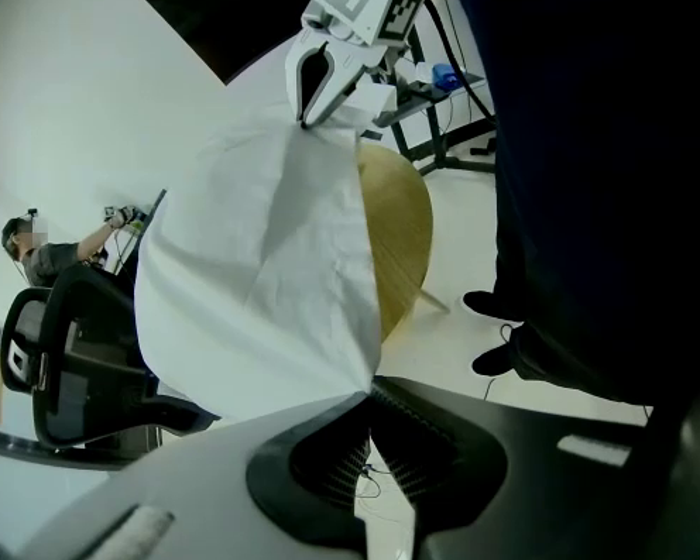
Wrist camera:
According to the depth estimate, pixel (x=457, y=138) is 118.5 cm from the camera.
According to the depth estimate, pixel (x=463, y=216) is 101.1 cm from the camera.
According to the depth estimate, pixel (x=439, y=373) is 81.5 cm from the camera.
